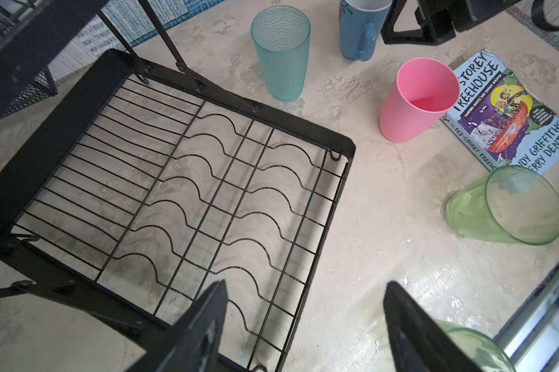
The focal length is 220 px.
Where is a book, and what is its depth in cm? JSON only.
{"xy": [500, 121], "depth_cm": 34.6}
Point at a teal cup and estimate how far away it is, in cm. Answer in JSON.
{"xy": [280, 26], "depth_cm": 31.8}
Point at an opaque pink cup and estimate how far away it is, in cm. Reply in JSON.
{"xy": [423, 95], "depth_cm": 32.9}
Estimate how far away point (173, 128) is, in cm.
35.8
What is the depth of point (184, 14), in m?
0.470
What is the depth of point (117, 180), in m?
0.330
